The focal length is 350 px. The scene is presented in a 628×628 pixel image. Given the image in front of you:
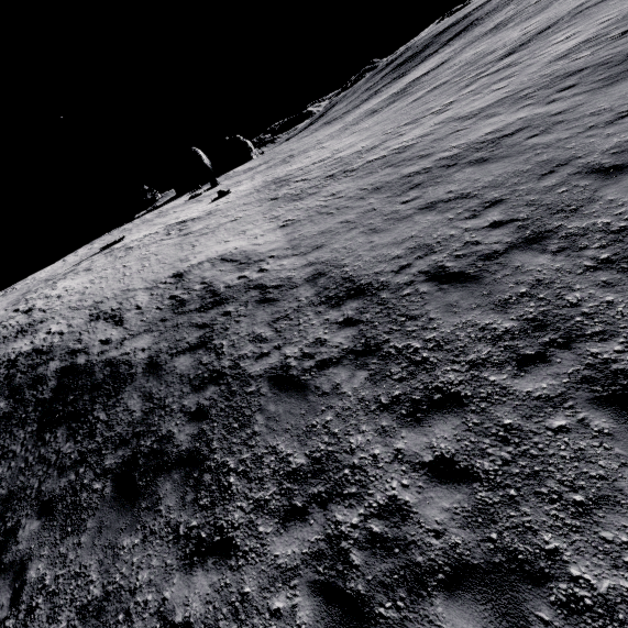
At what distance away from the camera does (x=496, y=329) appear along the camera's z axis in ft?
18.8

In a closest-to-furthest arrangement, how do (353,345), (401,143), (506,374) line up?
(506,374), (353,345), (401,143)

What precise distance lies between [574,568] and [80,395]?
13.4 meters

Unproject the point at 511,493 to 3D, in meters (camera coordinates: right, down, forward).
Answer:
(2.26, 2.04, 3.98)

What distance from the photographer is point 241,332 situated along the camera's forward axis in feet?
33.7

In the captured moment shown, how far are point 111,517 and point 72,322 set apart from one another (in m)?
13.2

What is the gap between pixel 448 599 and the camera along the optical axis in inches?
143

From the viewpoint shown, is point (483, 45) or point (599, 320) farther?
point (483, 45)

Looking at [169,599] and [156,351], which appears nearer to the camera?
[169,599]

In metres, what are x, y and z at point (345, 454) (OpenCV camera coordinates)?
(0.51, 2.20, 5.57)

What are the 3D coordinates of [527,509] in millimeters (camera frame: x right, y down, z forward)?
(2322, 2122, 3792)

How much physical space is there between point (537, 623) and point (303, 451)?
3.67 m

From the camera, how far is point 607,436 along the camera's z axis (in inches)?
151

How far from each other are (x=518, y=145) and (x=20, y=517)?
16.6 metres

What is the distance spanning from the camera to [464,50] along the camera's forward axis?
1503 inches

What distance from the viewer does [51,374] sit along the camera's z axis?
14166 mm

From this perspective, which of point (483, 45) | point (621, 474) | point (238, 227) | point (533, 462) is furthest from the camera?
point (483, 45)

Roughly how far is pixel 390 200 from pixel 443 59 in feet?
140

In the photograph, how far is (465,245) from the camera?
7.92 metres

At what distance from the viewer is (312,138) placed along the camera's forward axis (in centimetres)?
5634

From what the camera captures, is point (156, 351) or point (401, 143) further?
point (401, 143)

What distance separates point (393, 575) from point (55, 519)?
7.91m

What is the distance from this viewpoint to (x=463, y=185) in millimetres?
10262
